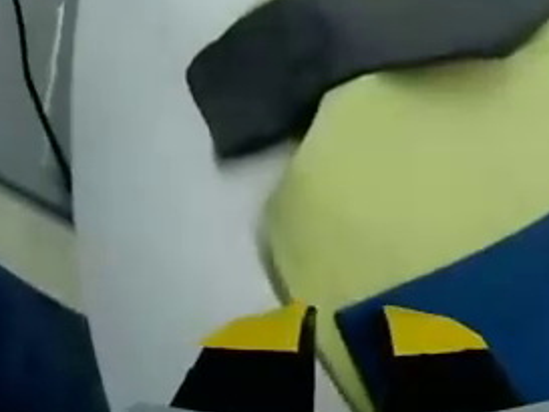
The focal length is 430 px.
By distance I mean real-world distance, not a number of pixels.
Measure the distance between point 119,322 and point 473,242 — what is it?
132 mm

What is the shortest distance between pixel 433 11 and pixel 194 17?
0.552 ft

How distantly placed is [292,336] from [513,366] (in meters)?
0.067

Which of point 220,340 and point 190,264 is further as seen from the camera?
point 190,264

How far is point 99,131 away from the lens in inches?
8.81

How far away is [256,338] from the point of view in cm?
9.7

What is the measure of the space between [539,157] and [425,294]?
0.073 meters

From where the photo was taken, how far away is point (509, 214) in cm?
13.3

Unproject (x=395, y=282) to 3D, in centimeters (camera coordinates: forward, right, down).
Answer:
(13.2, 3.8, 2.5)

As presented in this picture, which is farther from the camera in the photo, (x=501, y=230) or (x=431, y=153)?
(x=431, y=153)

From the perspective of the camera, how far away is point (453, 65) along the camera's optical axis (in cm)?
16.7

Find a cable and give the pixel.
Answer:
[23, 39]

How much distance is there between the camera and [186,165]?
0.192m

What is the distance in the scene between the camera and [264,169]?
179 mm

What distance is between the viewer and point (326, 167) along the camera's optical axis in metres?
0.145

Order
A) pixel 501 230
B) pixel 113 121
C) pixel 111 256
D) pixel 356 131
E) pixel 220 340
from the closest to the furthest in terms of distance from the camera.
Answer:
pixel 220 340, pixel 501 230, pixel 356 131, pixel 111 256, pixel 113 121

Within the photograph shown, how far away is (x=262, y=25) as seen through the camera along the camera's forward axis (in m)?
0.207

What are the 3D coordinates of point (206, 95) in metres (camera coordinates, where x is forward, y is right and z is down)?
(0.211, -0.036, -0.055)
